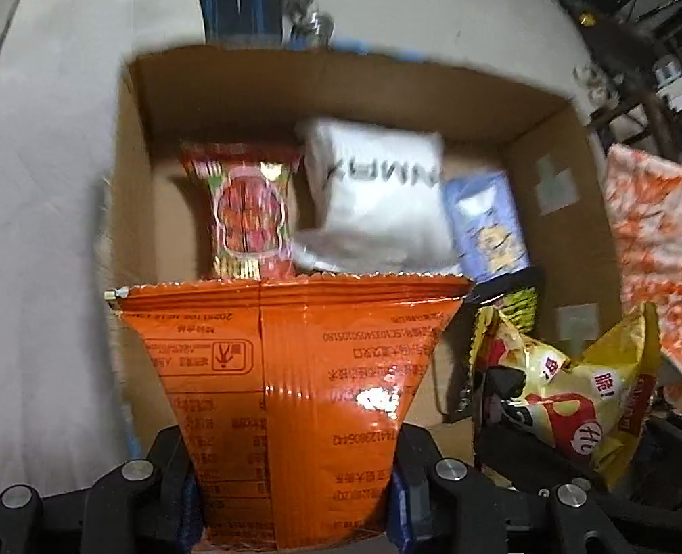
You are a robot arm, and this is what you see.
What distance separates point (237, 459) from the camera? 7.4 centimeters.
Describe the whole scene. A gripper's view looks down at an open cardboard box holding several packages, including a red one, a white one and a blue one. A large orange packet is in the foreground between dark gripper parts, and a yellow packet is at the right. Around the box are a pale grey surface and some cluttered items at the right edge.
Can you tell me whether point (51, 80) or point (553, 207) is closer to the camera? Point (51, 80).
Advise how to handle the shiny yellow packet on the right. Grip it gently and securely so the packet isn't crushed or torn.
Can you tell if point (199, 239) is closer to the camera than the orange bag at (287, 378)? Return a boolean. False
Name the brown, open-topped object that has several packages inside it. A cardboard box
